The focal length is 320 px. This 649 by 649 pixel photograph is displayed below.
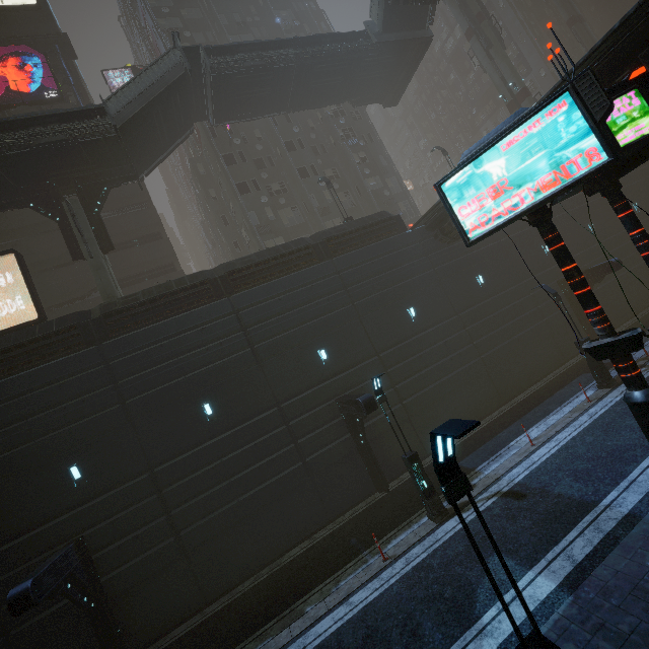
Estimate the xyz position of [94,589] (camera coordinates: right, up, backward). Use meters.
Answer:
(-8.47, -9.78, -11.97)

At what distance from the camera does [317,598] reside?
35.3ft

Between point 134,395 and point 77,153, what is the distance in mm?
14208

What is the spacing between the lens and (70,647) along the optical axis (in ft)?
39.5

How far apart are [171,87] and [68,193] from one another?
9.12 metres

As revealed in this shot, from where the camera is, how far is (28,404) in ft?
43.3

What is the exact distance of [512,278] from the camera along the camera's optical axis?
2173 cm

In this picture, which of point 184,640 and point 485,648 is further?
point 184,640

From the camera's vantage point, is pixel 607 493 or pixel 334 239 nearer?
pixel 607 493

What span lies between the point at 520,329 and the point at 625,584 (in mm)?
15986

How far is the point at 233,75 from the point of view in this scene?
834 inches

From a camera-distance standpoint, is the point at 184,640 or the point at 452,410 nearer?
the point at 184,640

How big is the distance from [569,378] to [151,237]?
3196 cm

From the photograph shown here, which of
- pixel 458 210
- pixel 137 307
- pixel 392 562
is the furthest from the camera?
pixel 137 307

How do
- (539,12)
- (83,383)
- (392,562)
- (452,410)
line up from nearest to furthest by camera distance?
1. (392,562)
2. (83,383)
3. (452,410)
4. (539,12)

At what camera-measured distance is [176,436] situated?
47.5 feet

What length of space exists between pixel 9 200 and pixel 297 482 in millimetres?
21775

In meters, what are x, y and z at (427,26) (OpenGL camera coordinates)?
(7.85, 22.69, -24.73)

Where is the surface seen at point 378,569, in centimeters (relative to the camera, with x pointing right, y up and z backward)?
(179, -809, -1072)

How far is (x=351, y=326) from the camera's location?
1791 cm

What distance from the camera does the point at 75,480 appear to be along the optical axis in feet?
43.0

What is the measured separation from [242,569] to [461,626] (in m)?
9.91

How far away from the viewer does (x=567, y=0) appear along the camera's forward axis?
39.8m
